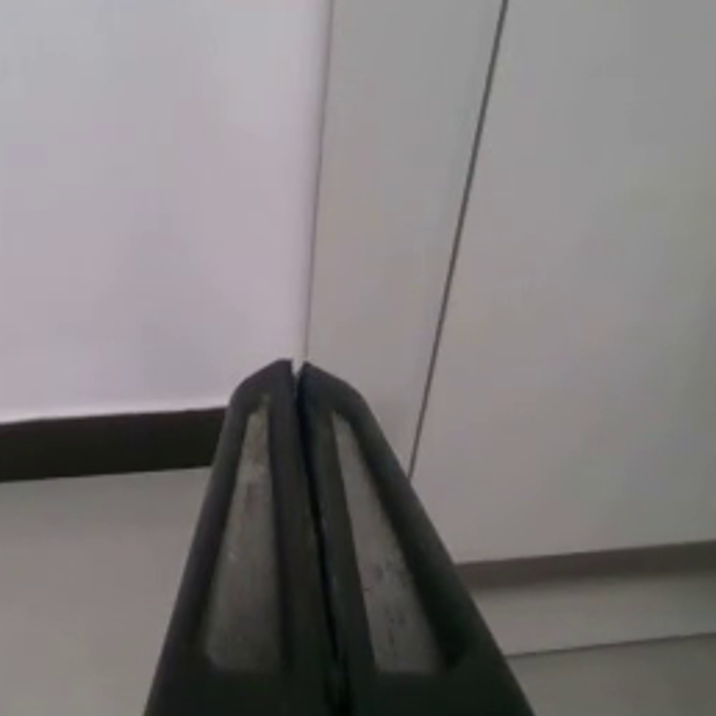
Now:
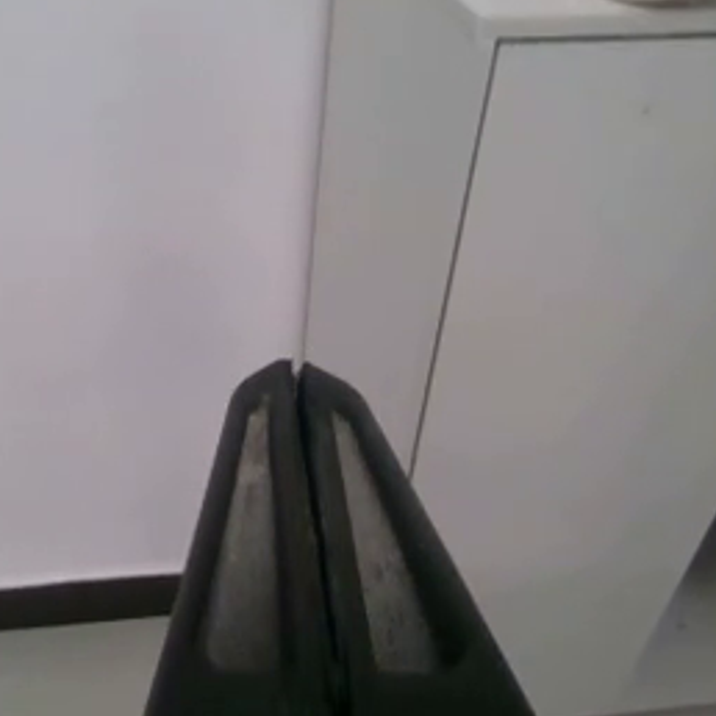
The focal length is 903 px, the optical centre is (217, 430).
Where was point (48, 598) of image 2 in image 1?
[20, 438]
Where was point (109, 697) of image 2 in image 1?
[93, 555]
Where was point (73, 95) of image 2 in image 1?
out of view
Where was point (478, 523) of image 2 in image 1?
[566, 190]
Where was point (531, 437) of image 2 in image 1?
[643, 35]
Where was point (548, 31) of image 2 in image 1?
out of view
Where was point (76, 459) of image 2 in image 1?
[48, 244]
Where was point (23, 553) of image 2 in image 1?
out of view
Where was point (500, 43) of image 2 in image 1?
out of view
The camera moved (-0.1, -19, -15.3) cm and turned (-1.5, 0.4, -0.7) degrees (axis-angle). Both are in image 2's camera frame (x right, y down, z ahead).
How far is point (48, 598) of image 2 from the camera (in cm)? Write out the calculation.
In image 1: (20, 438)
Lens distortion: small
Corrected for the turn = (20, 438) rotated by (1.5, -0.4, 0.7) degrees = (13, 412)
Parallax in y = 412 - 598 = -186 px
Pixels from centre = 412 - 430 = -18 px
Depth = (focal length * move down - pixels from centre * move ahead) / parallax = (903 * (-19) - (-18) * (-15.3)) / (-186) = (-17157 - 275.4) / (-186) = -17432.4 / (-186) = 93.7 cm
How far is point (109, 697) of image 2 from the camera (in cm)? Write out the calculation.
In image 1: (93, 555)
Lens distortion: small
Corrected for the turn = (93, 555) rotated by (1.5, -0.4, 0.7) degrees = (86, 530)
Parallax in y = 530 - 697 = -167 px
Pixels from centre = 530 - 430 = 100 px
Depth = (focal length * move down - pixels from centre * move ahead) / parallax = (903 * (-19) - 100 * (-15.3)) / (-167) = (-17157 - (-1530)) / (-167) = -15627 / (-167) = 93.6 cm
